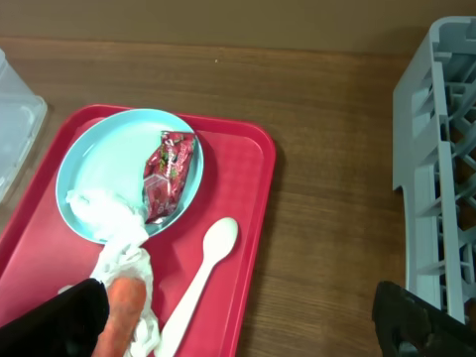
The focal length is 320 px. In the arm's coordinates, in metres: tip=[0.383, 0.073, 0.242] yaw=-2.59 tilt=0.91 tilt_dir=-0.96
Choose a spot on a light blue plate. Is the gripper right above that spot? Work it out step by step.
Light blue plate: pixel (107, 155)
Spot straight below the gripper: (257, 328)
Gap right in the picture ~ -0.192 m
Gap up in the picture ~ 0.206 m
Picture right, in the arm's axes = (cos(yaw), sin(yaw)) = (cos(-2.59), sin(-2.59)) = (-0.852, -0.524)
Picture up, in the arm's axes = (-sin(yaw), cos(yaw)) = (0.524, -0.852)
Move = gap right * picture right + gap up * picture up = -0.192 * (-0.852, -0.524) + 0.206 * (0.524, -0.852) = (0.272, -0.075) m
New position = tip + move = (0.383, 0.073) + (0.272, -0.075) = (0.655, -0.002) m
Distance to move = sqrt(0.272**2 + (-0.075)**2) = 0.282 m
Lined up (within 0.02 m)? 0.282 >= 0.02, so no
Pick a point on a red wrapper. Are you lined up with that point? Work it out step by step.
Red wrapper: pixel (167, 168)
Spot straight below the gripper: (257, 328)
Gap right in the picture ~ -0.104 m
Gap up in the picture ~ 0.173 m
Picture right, in the arm's axes = (cos(yaw), sin(yaw)) = (cos(-2.59), sin(-2.59)) = (-0.852, -0.524)
Picture up, in the arm's axes = (-sin(yaw), cos(yaw)) = (0.524, -0.852)
Move = gap right * picture right + gap up * picture up = -0.104 * (-0.852, -0.524) + 0.173 * (0.524, -0.852) = (0.179, -0.093) m
New position = tip + move = (0.383, 0.073) + (0.179, -0.093) = (0.562, -0.020) m
Distance to move = sqrt(0.179**2 + (-0.093)**2) = 0.202 m
Lined up (within 0.02 m)? 0.202 >= 0.02, so no
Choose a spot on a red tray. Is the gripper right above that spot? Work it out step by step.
Red tray: pixel (41, 259)
Spot straight below the gripper: (257, 328)
Gap right in the picture ~ -0.250 m
Gap up in the picture ~ 0.071 m
Picture right, in the arm's axes = (cos(yaw), sin(yaw)) = (cos(-2.59), sin(-2.59)) = (-0.852, -0.524)
Picture up, in the arm's axes = (-sin(yaw), cos(yaw)) = (0.524, -0.852)
Move = gap right * picture right + gap up * picture up = -0.250 * (-0.852, -0.524) + 0.071 * (0.524, -0.852) = (0.250, 0.071) m
New position = tip + move = (0.383, 0.073) + (0.250, 0.071) = (0.633, 0.144) m
Distance to move = sqrt(0.250**2 + 0.071**2) = 0.260 m
Lined up (within 0.02 m)? 0.260 >= 0.02, so no
